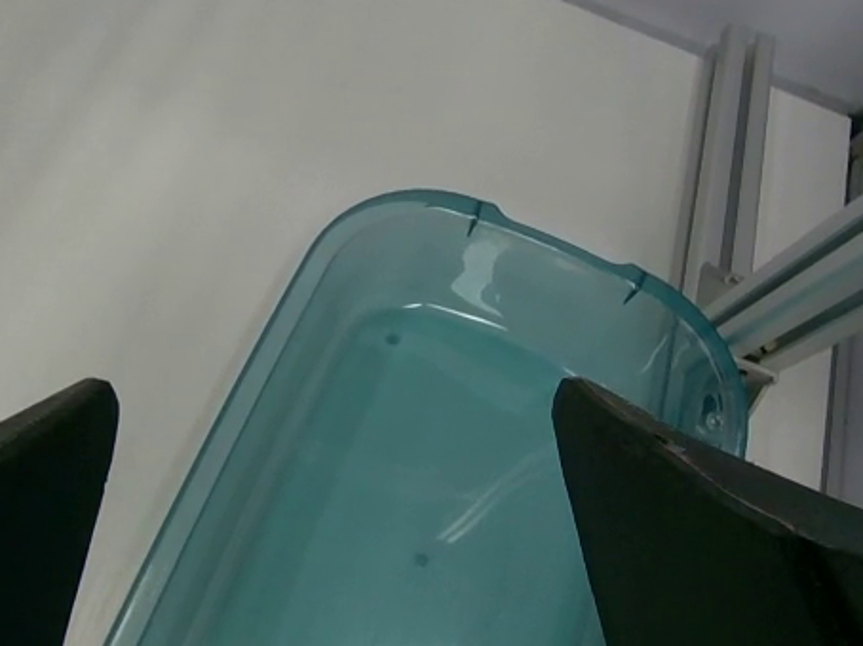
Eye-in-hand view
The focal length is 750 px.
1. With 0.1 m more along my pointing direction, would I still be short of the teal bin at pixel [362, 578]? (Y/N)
N
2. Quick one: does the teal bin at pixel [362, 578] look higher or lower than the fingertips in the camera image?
lower
